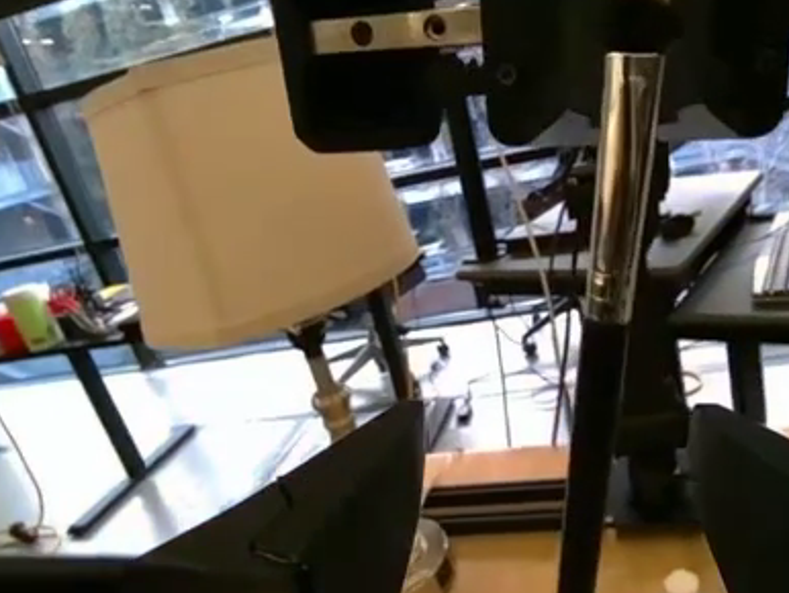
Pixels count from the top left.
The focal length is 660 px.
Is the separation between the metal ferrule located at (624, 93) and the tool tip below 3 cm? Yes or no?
no
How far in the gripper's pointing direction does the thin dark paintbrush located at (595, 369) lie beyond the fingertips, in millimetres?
7
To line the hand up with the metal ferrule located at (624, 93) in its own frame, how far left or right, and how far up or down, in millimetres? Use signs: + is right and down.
[9, -53]
